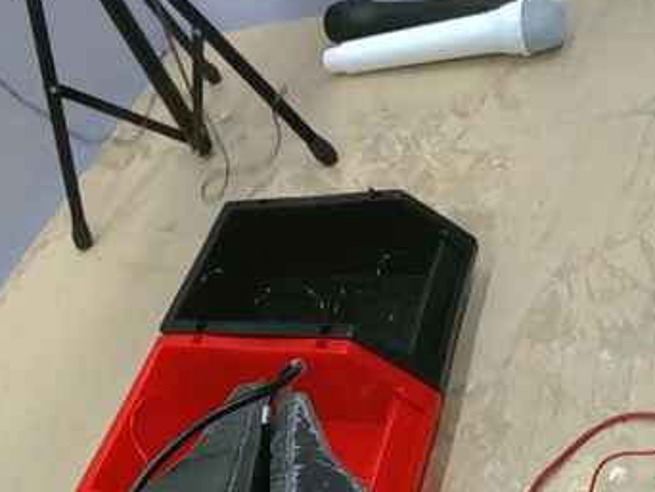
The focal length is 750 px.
Along the camera's viewing axis, the surface at (184, 240) is 67.8 cm out.
The camera sees the surface at (133, 267) at a depth of 67.9 cm.
Along the camera's viewing axis, the surface at (194, 251) is 66.0 cm out.
The camera's distance to the surface at (292, 247) comes out to 55.4 cm.
As far as I can tell, the surface at (83, 318) is 65.4 cm from the camera.
The camera sees the surface at (452, 355) at a depth of 47.0 cm.
The camera sees the surface at (106, 144) at a depth of 86.2 cm.
The distance of the surface at (133, 267) from the surface at (292, 247) is about 19.7 cm.
